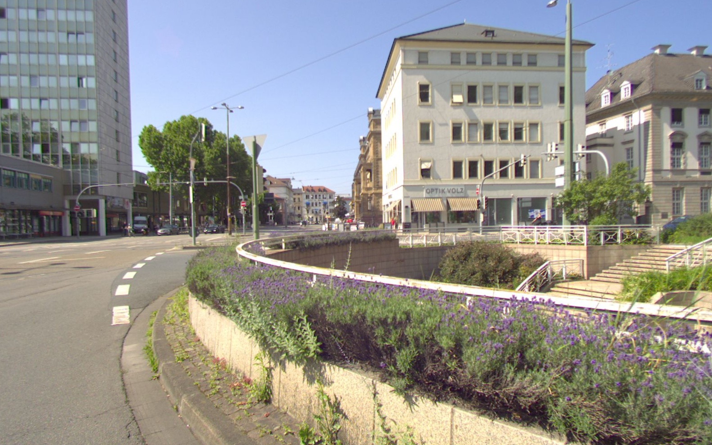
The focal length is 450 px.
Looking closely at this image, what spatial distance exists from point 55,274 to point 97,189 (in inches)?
1981

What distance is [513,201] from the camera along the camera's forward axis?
45803 millimetres

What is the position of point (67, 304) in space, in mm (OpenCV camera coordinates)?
(-5554, 1530, 8423)

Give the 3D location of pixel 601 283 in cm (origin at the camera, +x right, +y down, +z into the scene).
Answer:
(1076, 258, 2005)

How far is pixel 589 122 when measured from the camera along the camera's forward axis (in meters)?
57.7

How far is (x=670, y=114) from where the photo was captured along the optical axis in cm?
4850

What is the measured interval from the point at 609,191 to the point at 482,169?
976 inches

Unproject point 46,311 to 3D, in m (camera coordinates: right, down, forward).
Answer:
(-5.41, 1.52, 7.64)

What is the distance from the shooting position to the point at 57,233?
5668 cm

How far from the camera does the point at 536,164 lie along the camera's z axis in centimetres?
4642

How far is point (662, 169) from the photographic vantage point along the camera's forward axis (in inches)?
1905

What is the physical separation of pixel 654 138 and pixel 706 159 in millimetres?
6852

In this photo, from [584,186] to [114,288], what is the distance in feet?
66.3

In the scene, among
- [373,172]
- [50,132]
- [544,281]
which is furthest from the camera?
[373,172]

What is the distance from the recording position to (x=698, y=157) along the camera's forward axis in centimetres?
4895

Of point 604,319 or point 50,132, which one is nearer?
point 604,319

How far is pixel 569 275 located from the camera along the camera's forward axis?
824 inches

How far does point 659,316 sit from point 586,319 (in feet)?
7.30

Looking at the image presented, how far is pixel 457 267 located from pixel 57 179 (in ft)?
179

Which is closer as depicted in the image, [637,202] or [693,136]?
[637,202]

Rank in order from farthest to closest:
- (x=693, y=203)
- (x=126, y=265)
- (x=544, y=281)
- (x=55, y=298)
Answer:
1. (x=693, y=203)
2. (x=544, y=281)
3. (x=126, y=265)
4. (x=55, y=298)

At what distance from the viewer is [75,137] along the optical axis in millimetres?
56265
